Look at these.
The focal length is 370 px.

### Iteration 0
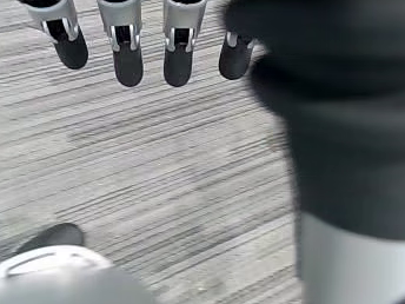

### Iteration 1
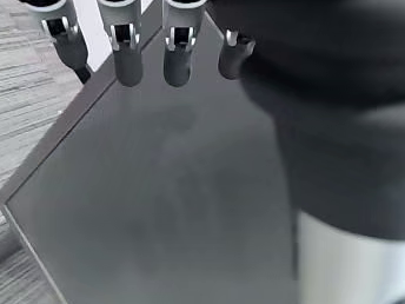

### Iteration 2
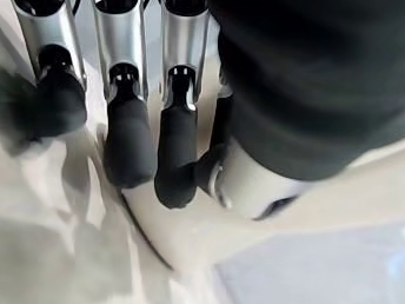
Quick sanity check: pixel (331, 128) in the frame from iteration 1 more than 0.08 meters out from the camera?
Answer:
No
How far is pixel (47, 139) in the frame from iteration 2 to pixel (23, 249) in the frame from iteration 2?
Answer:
Around 0.050 meters
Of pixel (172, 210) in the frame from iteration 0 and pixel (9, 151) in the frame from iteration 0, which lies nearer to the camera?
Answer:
Pixel (9, 151) in the frame from iteration 0
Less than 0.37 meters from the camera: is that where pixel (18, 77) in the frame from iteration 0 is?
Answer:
No
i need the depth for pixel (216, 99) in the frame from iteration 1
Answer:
Around 0.264 meters
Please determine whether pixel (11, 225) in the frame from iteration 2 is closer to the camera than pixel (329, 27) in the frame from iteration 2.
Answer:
No
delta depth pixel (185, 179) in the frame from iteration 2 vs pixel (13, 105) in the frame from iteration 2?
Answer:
Around 0.031 meters
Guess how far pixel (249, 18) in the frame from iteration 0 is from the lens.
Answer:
Around 0.062 meters
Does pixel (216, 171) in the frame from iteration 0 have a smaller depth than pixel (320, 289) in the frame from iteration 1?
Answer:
No
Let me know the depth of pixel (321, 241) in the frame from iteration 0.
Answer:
Around 0.072 meters
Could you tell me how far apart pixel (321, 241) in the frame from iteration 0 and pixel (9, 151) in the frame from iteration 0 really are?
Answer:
Around 0.559 meters
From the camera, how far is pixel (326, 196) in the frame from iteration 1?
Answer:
Around 0.072 meters
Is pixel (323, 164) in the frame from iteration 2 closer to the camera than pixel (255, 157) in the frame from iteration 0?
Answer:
Yes
